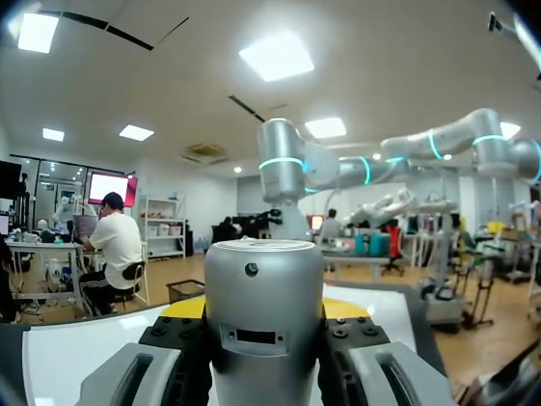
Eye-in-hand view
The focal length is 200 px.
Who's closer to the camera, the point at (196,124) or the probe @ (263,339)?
probe @ (263,339)
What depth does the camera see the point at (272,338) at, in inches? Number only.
2.6
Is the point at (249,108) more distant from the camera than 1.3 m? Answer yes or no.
yes
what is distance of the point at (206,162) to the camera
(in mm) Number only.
5156
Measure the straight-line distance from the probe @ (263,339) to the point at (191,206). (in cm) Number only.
576.4
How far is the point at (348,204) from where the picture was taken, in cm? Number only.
485.9
